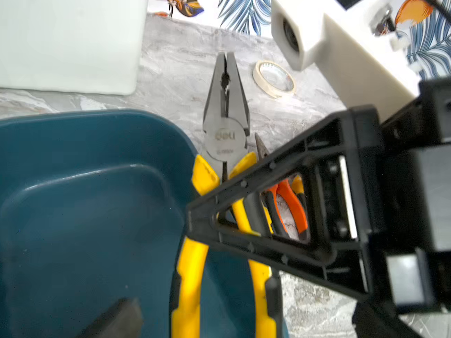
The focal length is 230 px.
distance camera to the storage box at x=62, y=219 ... 0.19 m
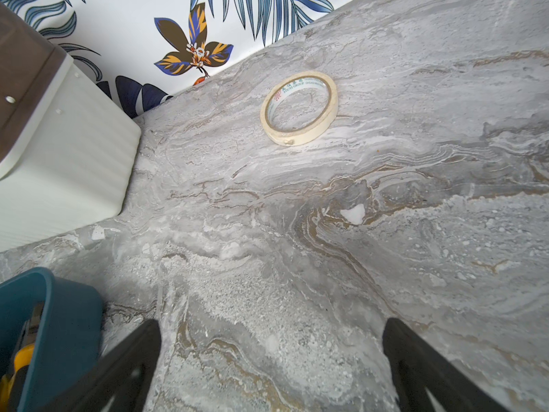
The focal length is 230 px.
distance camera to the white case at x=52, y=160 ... 0.26 m
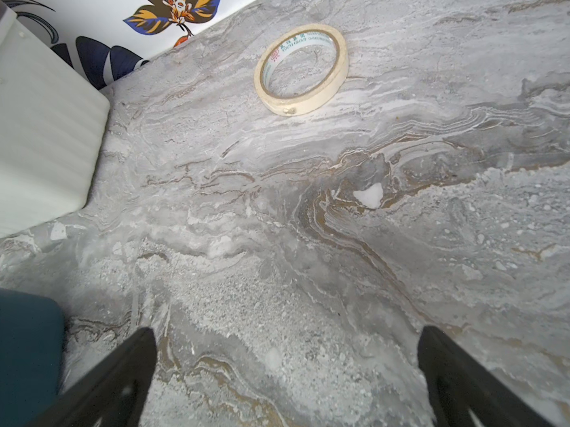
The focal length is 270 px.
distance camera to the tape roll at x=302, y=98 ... 0.25 m
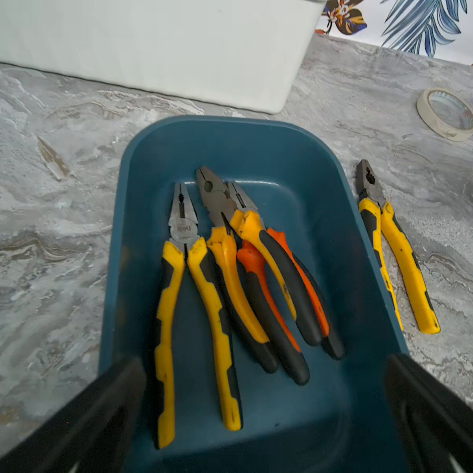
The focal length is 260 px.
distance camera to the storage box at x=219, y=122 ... 0.21 m
